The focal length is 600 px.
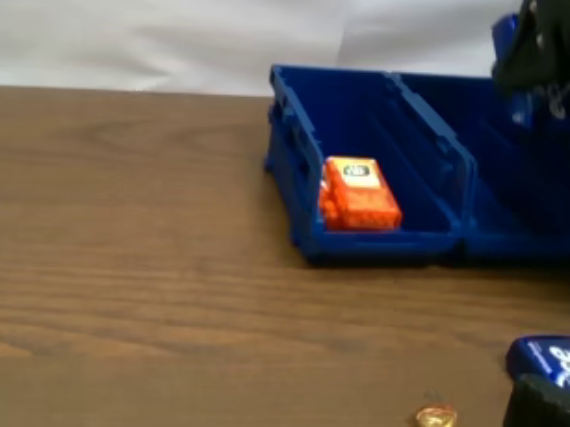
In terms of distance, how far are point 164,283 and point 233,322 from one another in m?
0.052

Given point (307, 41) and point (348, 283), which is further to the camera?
point (307, 41)

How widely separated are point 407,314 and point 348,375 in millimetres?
69

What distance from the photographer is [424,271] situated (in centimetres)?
42.6

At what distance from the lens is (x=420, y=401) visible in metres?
0.331

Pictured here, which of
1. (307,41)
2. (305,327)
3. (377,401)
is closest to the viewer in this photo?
(377,401)

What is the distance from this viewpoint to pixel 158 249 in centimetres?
39.7

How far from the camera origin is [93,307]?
0.343 metres

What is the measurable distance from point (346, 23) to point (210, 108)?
6.16 inches

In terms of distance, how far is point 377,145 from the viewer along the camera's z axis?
500 millimetres

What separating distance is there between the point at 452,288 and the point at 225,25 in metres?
0.327

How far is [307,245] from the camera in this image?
1.295 feet

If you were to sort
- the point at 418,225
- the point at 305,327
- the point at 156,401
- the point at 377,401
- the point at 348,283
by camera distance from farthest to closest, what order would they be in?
the point at 418,225
the point at 348,283
the point at 305,327
the point at 377,401
the point at 156,401

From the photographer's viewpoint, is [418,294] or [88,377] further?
[418,294]

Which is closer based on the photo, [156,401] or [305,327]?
[156,401]

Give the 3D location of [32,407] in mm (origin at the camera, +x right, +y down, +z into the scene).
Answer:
(-122, 94, 280)

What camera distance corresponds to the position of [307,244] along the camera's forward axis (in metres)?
0.394

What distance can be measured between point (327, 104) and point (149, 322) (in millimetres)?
252

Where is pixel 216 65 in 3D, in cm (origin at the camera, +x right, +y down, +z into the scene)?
(-7.0, -14.9, 59.8)

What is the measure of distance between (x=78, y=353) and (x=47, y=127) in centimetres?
26.9

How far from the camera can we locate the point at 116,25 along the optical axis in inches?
21.91

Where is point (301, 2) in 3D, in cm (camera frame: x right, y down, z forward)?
(1.5, -20.2, 57.5)

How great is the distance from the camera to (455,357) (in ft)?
1.188
